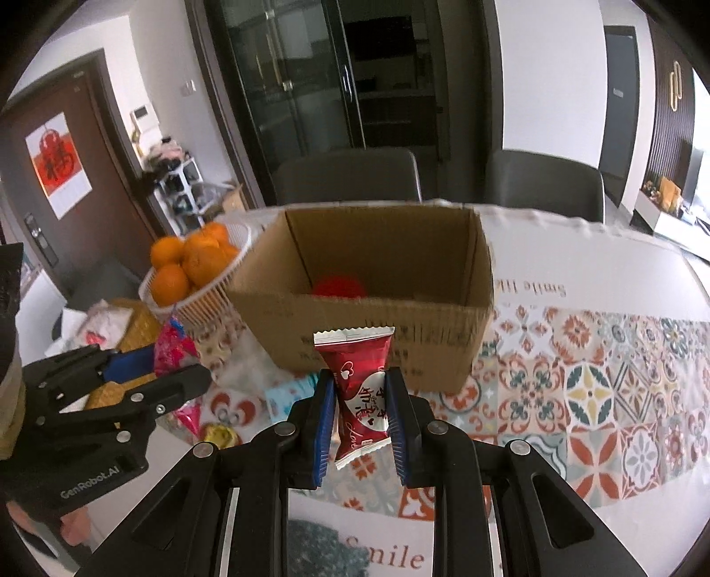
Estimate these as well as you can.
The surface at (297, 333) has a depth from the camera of 10.1 inches.
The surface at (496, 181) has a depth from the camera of 21.7 inches.
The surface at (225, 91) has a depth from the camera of 44.1 inches.
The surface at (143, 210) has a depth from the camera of 57.0 inches.
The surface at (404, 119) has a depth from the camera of 100.2 inches.
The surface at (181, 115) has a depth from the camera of 46.7 inches.
